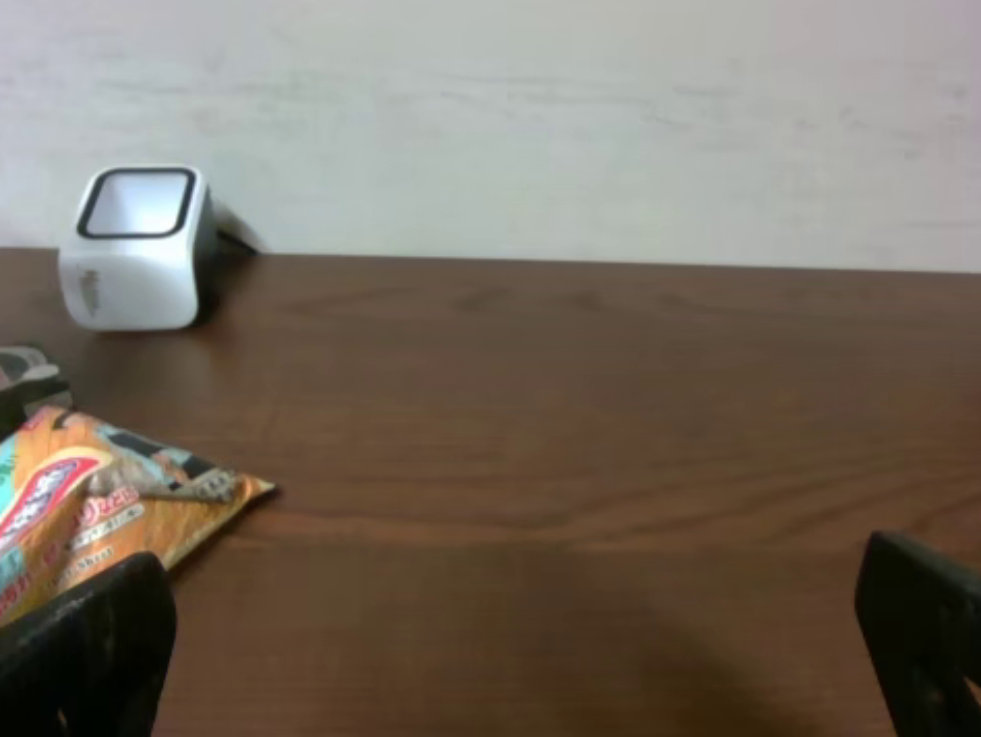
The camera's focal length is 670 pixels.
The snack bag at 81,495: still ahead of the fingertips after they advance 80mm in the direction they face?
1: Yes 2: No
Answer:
1
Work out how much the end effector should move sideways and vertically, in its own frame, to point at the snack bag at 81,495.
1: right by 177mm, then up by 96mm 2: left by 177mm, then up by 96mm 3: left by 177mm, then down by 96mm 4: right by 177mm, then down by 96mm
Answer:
3
